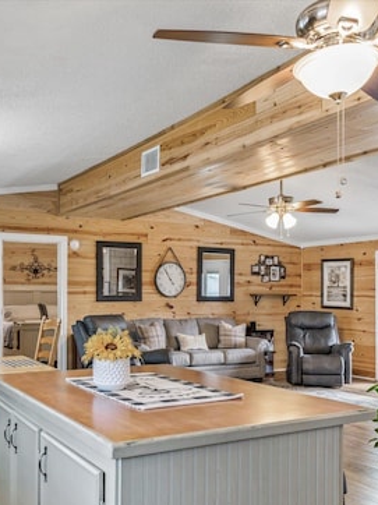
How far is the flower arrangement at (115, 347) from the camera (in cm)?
240.0
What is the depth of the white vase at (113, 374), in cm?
240.4
